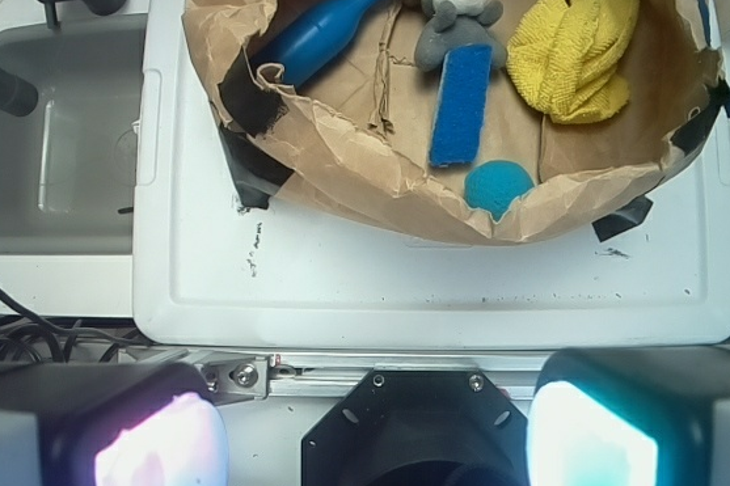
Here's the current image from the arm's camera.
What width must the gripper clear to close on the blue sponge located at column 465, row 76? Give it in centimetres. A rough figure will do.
About 3 cm.
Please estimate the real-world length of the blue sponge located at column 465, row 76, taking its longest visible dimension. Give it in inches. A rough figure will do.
About 3 in.
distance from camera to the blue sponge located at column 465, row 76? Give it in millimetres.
About 246 mm.
